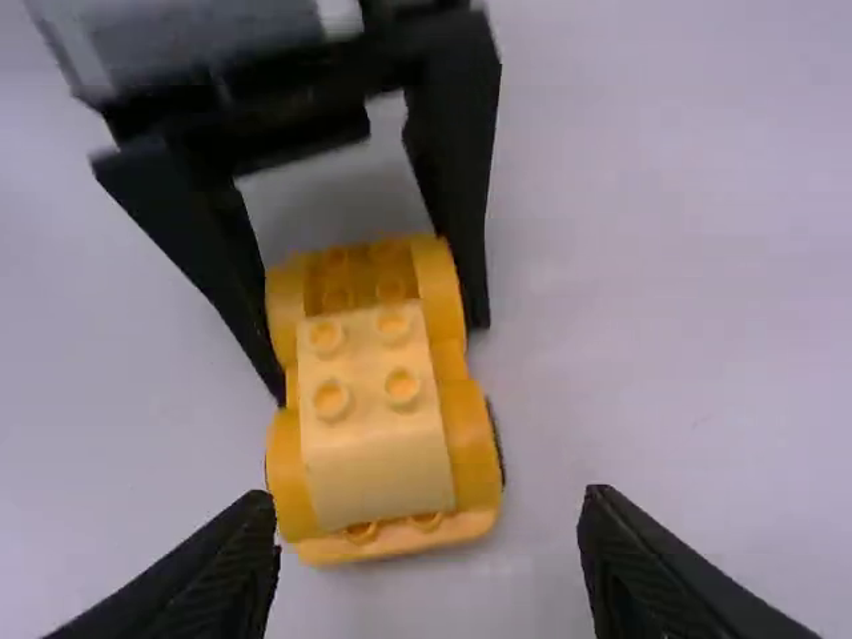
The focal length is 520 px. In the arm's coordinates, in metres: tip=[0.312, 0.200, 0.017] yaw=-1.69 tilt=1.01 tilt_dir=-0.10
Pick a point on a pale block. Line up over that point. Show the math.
Pale block: at (376, 461)
Going straight down, the gripper lands at: (437, 553)
Gap right in the image ≈ -0.013 m
Gap up in the image ≈ 0.017 m
Image right, in the arm's axes = (cos(yaw), sin(yaw)) = (cos(-1.69), sin(-1.69)) = (-0.119, -0.993)
Image up, in the arm's axes = (-sin(yaw), cos(yaw)) = (0.993, -0.119)
Move = gap right · image right + gap up · image up = -0.013 · (-0.119, -0.993) + 0.017 · (0.993, -0.119) = (0.018, 0.011) m
Target = tip + move = (0.312, 0.200) + (0.018, 0.011) = (0.330, 0.211) m
Length of the move = √(0.018² + 0.011²) = 0.021 m
Lined up before moving (within 0.02 m)? 0.021 ≥ 0.02, so no
